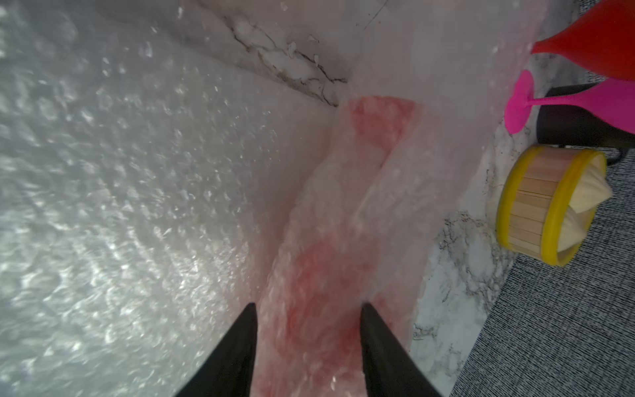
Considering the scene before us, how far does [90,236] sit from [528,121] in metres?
0.507

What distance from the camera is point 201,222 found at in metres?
0.139

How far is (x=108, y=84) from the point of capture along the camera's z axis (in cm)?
10.7

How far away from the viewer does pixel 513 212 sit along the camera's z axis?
321 millimetres

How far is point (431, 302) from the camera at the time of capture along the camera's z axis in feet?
0.968

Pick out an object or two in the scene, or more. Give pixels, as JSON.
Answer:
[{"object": "wrapped bowl", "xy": [309, 275]}]

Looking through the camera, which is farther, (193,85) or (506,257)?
(506,257)

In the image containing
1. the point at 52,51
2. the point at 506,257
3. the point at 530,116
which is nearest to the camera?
the point at 52,51

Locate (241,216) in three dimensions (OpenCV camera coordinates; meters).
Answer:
(-0.046, 0.015, 0.150)

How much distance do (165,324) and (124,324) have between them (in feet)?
0.069

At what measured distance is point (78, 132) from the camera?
0.105 meters

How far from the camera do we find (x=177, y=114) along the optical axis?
12.2 centimetres

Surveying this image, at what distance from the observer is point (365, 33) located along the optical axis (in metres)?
0.171

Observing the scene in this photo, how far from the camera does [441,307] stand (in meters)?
0.312

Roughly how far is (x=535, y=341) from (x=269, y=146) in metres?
0.597

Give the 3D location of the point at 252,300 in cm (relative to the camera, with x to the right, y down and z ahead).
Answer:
(-4.2, 7.5, 16.5)

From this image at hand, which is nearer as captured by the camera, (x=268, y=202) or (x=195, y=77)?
(x=195, y=77)
